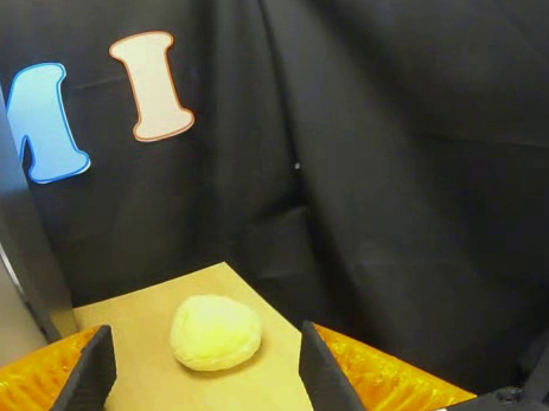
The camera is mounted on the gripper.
1. Point x=183, y=368 — depth?
It's about 62.0cm away.
2. Point x=61, y=238 — depth?
It's about 78.8cm away.
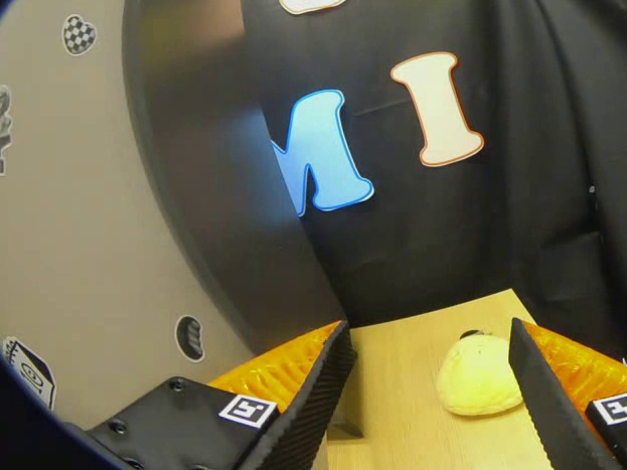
3. Point x=166, y=275 — depth?
It's about 27.5cm away.
4. Point x=171, y=156 — depth?
It's about 29.6cm away.
